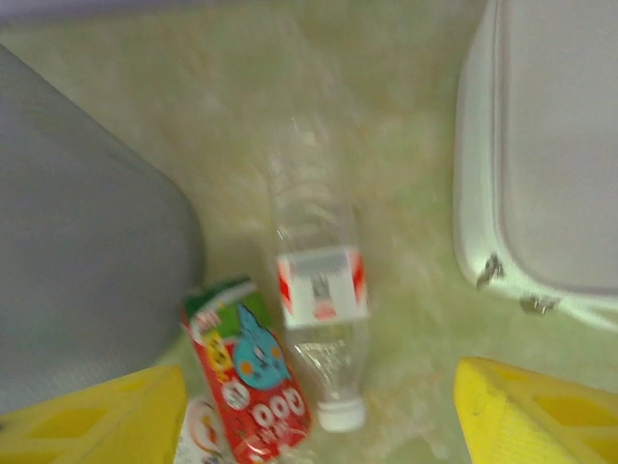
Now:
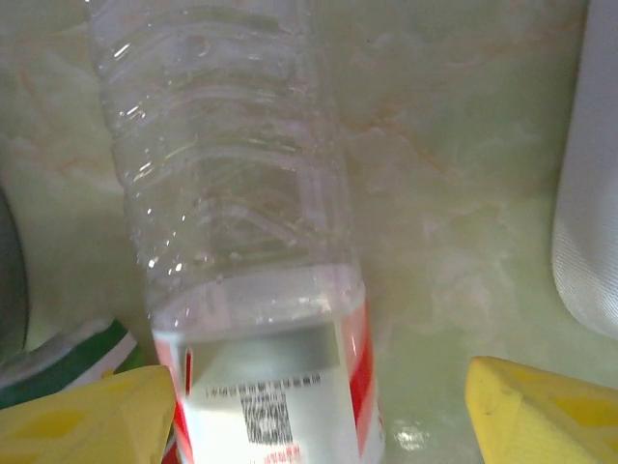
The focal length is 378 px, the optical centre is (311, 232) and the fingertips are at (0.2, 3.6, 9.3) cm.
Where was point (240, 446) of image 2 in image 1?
[310, 298]
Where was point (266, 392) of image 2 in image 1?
[320, 276]
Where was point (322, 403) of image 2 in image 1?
[342, 283]
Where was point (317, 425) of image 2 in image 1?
[340, 290]
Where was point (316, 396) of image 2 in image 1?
[339, 279]
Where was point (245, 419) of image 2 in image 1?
[312, 287]
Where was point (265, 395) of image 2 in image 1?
[320, 277]
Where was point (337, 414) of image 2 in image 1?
[348, 288]
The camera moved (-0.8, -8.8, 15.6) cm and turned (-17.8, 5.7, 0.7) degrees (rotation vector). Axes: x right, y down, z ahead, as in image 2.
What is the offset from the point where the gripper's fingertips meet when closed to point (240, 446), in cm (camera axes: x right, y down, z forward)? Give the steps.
Same point in image 1: (310, 298)
Lens distortion: small
Corrected for the turn = (310, 298) rotated by (17.8, -5.7, -0.7) degrees = (272, 180)
Parallax in y = 180 - 446 = -266 px
Pixels from centre = 180 - 232 = -52 px
Depth = (focal length × move down - pixels from centre × move ahead) / parallax = (378 × (-8.8) - (-52) × 15.6) / (-266) = (-3326.4 - (-811.2)) / (-266) = -2515.2 / (-266) = 9.5 cm
Right of the camera = (x - centre x) × depth / focal length = (240 - 311) × 9.5 / 378 = -1.8 cm
Down from the camera = (y - centre y) × depth / focal length = (446 - 232) × 9.5 / 378 = 5.4 cm
Offset = (right, down, depth) - fingertips = (-1.8, 5.4, 9.5) - (0.2, 3.6, 9.3) = (-2.0, 1.8, 0.2) cm
Would closing now pinch that exact spot? maybe
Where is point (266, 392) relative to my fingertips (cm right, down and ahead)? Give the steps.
Same point in image 1: (320, 276)
Lens distortion: small
Corrected for the turn = (320, 276) rotated by (17.8, -5.7, -0.7) degrees = (282, 157)
Parallax in y = 157 - 392 = -235 px
Pixels from centre = 157 - 232 = -75 px
Depth = (focal length × move down - pixels from centre × move ahead) / parallax = (378 × (-8.8) - (-75) × 15.6) / (-235) = (-3326.4 - (-1170)) / (-235) = -2156.4 / (-235) = 9.2 cm
Right of the camera = (x - centre x) × depth / focal length = (266 - 311) × 9.2 / 378 = -1.1 cm
Down from the camera = (y - centre y) × depth / focal length = (392 - 232) × 9.2 / 378 = 3.9 cm
Offset = (right, down, depth) - fingertips = (-1.1, 3.9, 9.2) - (0.2, 3.6, 9.3) = (-1.3, 0.3, -0.1) cm
Would closing now pinch that exact spot? yes
